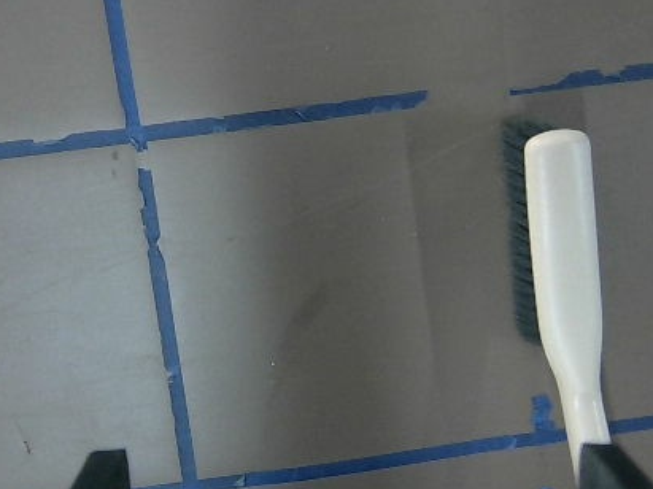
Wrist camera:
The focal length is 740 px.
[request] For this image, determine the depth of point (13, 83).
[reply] About 44.4 cm
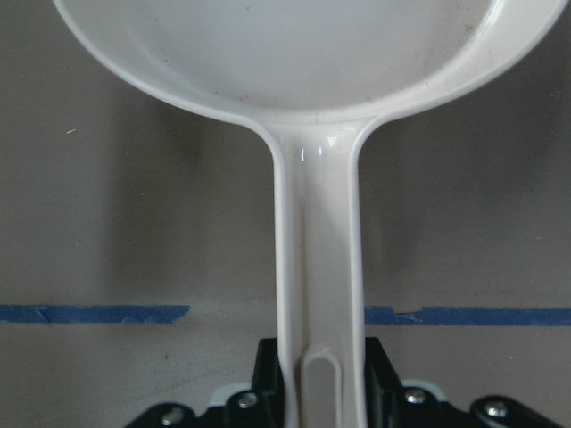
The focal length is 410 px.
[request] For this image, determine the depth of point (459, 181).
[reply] About 22.6 cm
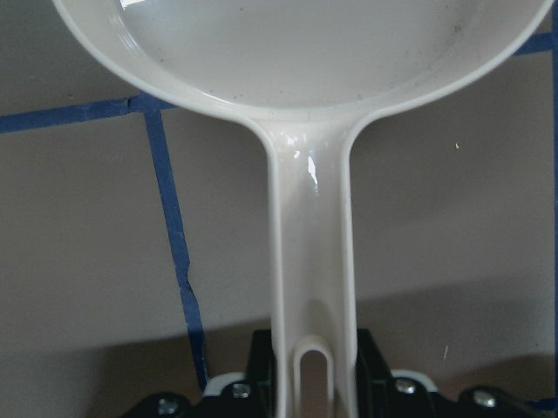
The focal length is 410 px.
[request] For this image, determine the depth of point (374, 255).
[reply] About 25.1 cm
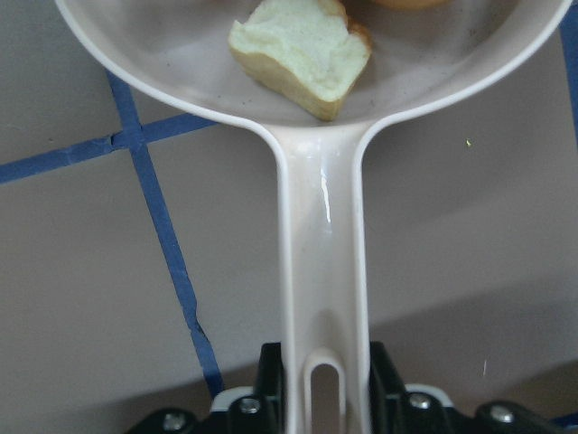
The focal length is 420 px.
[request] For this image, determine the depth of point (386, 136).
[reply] About 22.8 cm
